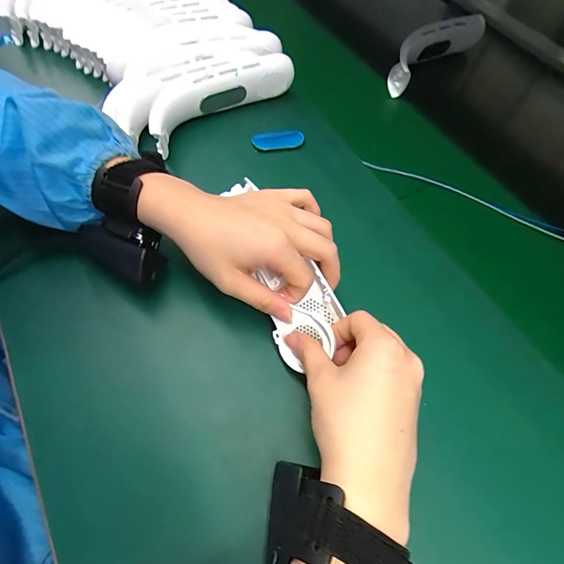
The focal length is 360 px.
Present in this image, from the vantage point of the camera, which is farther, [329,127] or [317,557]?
[329,127]

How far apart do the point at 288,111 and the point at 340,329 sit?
0.310 meters

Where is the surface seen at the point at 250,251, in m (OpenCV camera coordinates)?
(-0.023, -0.022, 0.257)

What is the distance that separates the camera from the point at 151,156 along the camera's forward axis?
29.5 centimetres

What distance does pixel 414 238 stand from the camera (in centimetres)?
38.5

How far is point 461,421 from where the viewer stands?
286 millimetres

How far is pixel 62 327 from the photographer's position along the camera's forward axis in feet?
1.015

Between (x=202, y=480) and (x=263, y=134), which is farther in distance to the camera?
(x=263, y=134)

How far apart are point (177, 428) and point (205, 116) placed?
0.343 metres

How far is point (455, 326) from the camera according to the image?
0.329m

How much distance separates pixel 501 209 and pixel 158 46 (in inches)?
17.51

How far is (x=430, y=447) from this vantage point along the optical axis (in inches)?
10.80

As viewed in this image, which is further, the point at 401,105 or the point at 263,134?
the point at 401,105

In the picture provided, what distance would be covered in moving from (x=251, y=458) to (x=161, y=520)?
0.232 ft

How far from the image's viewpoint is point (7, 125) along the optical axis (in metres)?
0.255

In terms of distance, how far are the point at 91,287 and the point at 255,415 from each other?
0.601ft

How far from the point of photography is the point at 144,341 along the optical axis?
0.306 metres

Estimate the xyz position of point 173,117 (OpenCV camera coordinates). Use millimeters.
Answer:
(-125, -191, 417)

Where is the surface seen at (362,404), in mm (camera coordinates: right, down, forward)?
(46, 70, 205)

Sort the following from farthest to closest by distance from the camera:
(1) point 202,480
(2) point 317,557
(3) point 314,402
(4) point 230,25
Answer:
(4) point 230,25 → (1) point 202,480 → (3) point 314,402 → (2) point 317,557

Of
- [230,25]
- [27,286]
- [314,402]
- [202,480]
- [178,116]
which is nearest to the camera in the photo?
[314,402]

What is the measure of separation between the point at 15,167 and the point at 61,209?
41 millimetres

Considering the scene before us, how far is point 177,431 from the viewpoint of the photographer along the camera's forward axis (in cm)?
27.7
